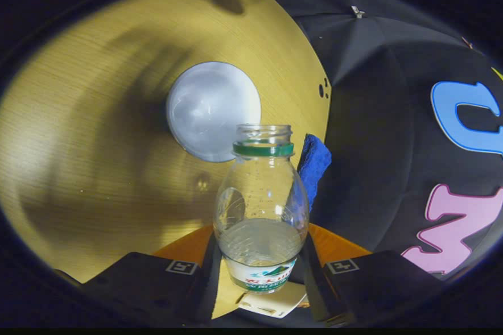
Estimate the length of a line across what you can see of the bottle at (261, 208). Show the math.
True size ≈ 5.5 cm
Endpoints: (215, 207), (308, 210)
Size in pixels = √((308 - 215)² + (210 - 207)²) = 93 px
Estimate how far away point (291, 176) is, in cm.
10.4
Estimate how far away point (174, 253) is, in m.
0.09
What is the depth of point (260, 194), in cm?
9.8
